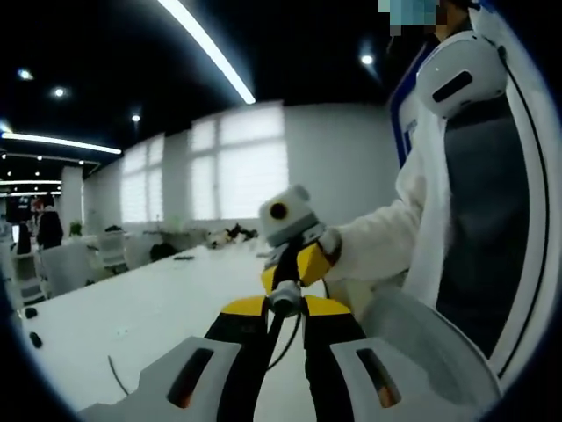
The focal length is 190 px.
Q1. The gland located at (283,300) is how far from the camera?
A1. 0.11 m

Q2. Which lies at the greater depth: point (331,123) or point (243,301)?
A2. point (331,123)

Q3. What's the z-distance of point (190,75) from the camera?
A3. 1.83 m

Q4. Is the separation between point (381,158) and the camera under 5 m? Write 1 for yes and 0 for no.
A4. 1

Q5. What is the depth value of point (286,112)?
A5. 2.50 m

Q6. Along the viewing direction, how far away is point (348,147)?
A6. 2.41 m

